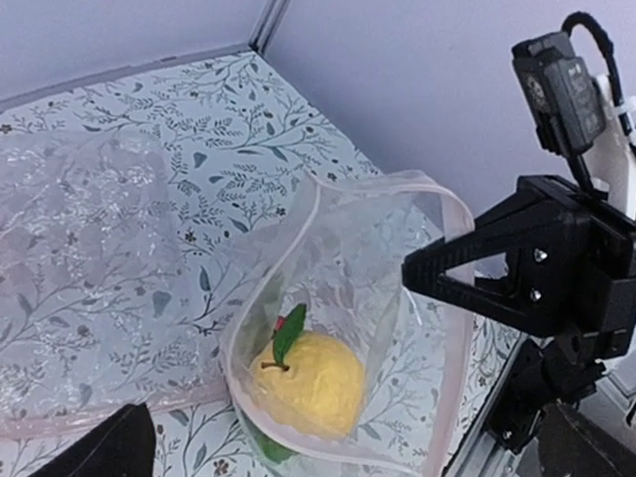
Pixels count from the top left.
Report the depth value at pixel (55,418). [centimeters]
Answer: 35.0 centimeters
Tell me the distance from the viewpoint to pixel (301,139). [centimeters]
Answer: 73.0 centimeters
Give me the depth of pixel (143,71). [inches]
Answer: 26.1 inches
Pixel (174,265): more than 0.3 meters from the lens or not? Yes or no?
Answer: yes
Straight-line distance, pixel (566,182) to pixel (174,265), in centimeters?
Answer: 41.1 centimeters
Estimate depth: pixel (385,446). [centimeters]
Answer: 47.3 centimeters
